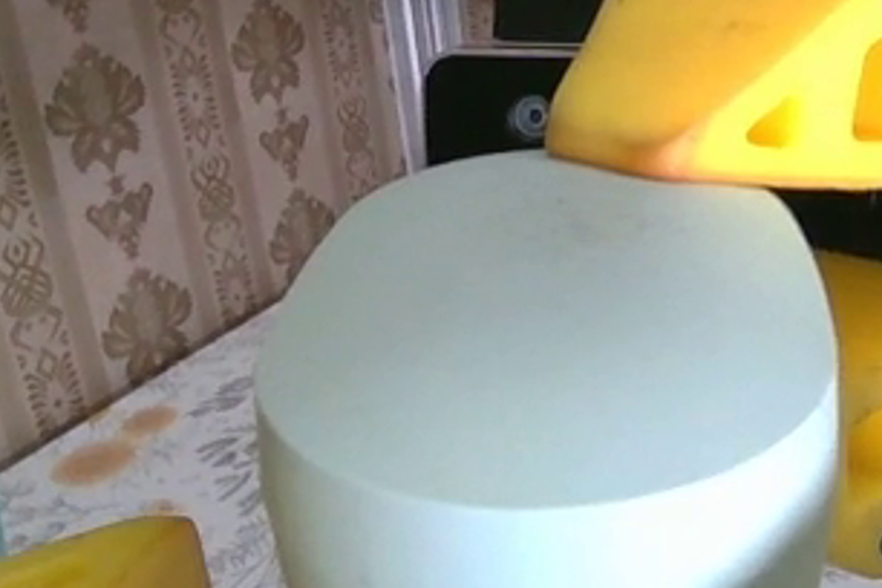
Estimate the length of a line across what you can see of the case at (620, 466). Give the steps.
Actual span ≈ 3.5 cm
Edges: (260, 466), (834, 466)
Apparent span = 834 - 260 = 574 px
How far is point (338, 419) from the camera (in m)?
0.066
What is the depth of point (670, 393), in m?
0.067
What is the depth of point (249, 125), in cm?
73.7
